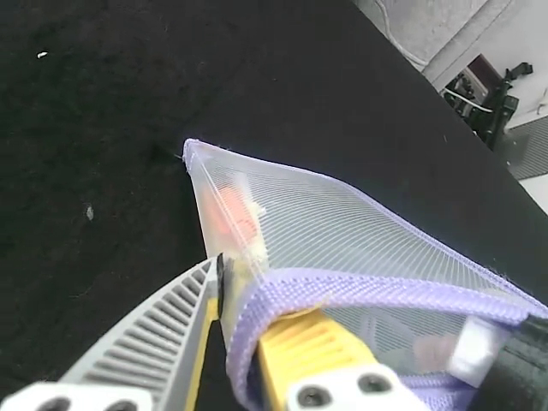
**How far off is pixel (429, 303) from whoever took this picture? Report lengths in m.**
0.113 m

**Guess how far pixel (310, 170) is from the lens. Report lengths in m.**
0.336 m

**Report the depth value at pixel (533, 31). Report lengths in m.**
1.682 m

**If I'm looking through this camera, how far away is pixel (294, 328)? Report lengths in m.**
0.102 m

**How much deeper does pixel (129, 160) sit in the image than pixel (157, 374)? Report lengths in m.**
0.191 m

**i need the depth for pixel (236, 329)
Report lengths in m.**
0.108 m

